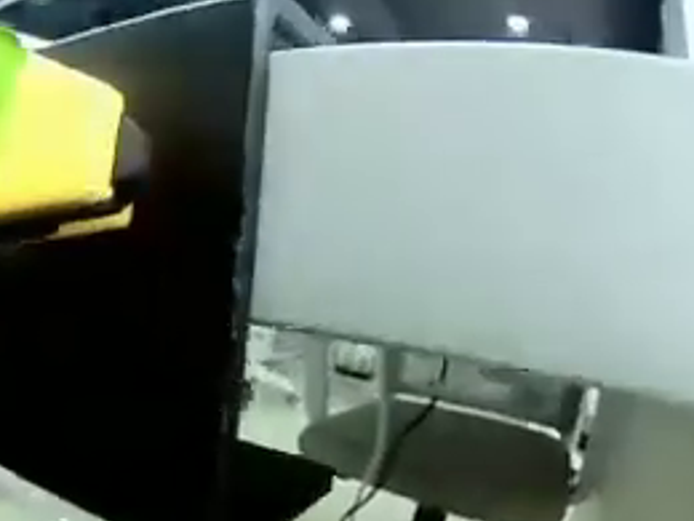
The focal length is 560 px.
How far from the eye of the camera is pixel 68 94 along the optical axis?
0.04m

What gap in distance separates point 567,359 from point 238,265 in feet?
0.09

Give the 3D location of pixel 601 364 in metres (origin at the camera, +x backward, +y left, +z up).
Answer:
(-0.039, -0.020, -0.007)

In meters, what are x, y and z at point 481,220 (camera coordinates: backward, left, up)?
(-0.042, -0.010, 0.003)

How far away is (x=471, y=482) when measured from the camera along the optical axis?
828 mm

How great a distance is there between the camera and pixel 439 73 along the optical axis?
0.143ft

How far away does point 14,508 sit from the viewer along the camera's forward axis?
1.07 meters

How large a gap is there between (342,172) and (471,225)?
0.01m

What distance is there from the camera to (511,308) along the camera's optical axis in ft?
0.14

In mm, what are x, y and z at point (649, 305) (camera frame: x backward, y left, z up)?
(-38, -23, -2)

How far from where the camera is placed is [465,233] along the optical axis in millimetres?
43

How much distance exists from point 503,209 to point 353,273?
13 millimetres

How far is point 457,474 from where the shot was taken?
838mm

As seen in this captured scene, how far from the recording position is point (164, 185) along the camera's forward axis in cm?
4.9

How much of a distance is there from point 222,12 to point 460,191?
0.03m

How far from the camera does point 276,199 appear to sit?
0.156 ft
